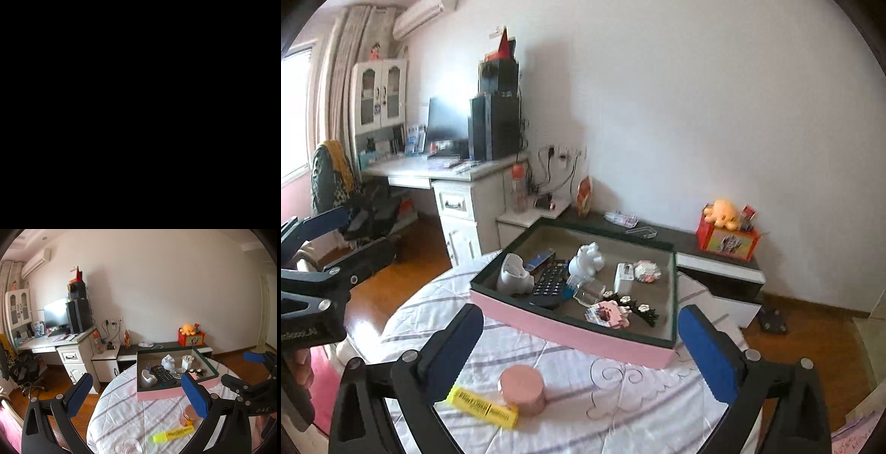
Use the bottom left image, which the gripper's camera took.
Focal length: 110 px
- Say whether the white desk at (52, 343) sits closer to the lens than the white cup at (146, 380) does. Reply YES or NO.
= NO
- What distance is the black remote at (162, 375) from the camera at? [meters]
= 0.352
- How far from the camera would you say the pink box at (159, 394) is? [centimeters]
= 28.1
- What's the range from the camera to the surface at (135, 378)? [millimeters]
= 395
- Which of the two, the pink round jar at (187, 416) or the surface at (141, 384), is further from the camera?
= surface at (141, 384)
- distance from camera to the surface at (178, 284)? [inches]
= 45.6
